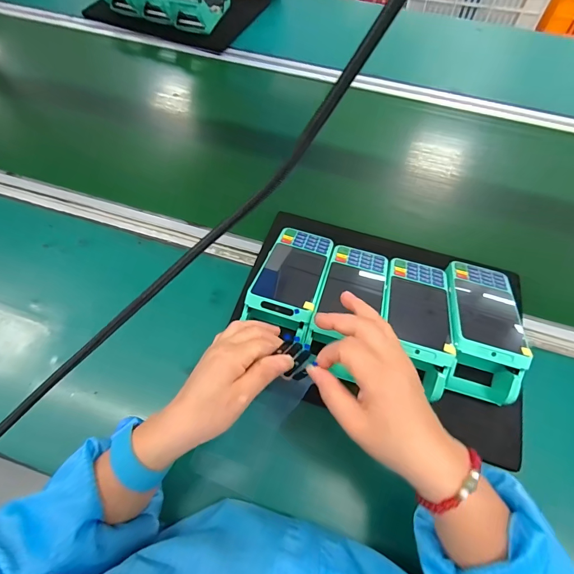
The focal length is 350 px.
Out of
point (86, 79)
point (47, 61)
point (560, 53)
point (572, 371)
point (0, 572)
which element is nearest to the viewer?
point (0, 572)

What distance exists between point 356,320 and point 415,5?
1443 millimetres

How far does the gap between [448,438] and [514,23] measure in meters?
1.465

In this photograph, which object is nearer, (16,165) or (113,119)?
(16,165)

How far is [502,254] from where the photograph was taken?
1853mm

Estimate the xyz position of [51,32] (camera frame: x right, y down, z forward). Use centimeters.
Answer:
(-74.4, -80.4, 107.8)

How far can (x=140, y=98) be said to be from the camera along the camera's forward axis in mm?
1709

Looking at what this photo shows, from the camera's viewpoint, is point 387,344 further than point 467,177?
No

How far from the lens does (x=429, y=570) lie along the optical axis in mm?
256

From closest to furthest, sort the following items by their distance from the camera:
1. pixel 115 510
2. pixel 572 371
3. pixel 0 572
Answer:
pixel 0 572
pixel 115 510
pixel 572 371

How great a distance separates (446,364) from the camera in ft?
1.167

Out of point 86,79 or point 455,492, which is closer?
point 455,492

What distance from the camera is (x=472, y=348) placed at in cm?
36.3

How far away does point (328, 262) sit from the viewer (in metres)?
0.440

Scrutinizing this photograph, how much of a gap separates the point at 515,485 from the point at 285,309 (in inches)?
9.61

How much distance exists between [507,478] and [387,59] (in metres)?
1.717

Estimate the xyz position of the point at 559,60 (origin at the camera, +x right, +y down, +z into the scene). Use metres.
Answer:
(1.345, -1.118, 1.699)

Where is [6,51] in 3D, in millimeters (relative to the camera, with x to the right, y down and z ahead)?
(-816, -685, 994)

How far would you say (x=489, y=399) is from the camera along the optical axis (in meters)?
0.384

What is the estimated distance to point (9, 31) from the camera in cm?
95.3

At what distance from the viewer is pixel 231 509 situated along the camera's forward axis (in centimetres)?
30.8

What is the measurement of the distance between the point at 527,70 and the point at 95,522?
2341mm

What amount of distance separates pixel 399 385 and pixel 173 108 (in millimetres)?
1987
